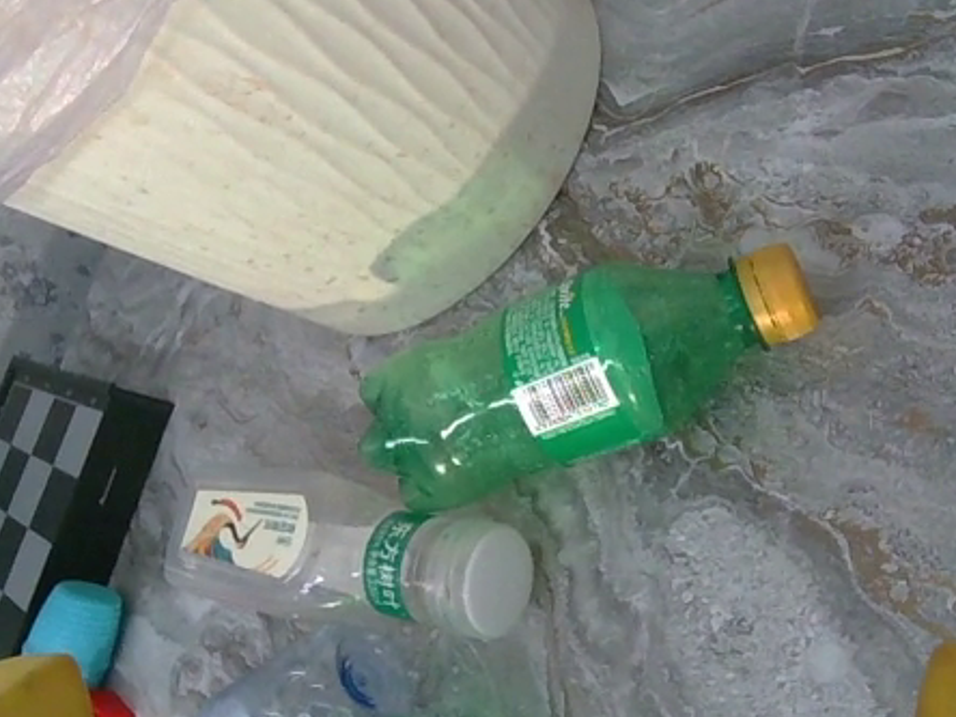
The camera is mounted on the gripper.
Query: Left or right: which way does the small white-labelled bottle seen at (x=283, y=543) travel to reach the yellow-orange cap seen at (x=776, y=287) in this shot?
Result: Right
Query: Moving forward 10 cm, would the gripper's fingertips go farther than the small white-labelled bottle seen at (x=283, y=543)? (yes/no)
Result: No
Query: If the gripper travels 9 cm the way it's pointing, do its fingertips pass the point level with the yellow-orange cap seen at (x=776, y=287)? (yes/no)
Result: No
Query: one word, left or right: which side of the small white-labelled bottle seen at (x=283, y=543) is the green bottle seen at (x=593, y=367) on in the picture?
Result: Right
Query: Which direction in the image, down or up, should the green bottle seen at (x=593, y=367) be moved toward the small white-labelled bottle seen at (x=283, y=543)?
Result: Down
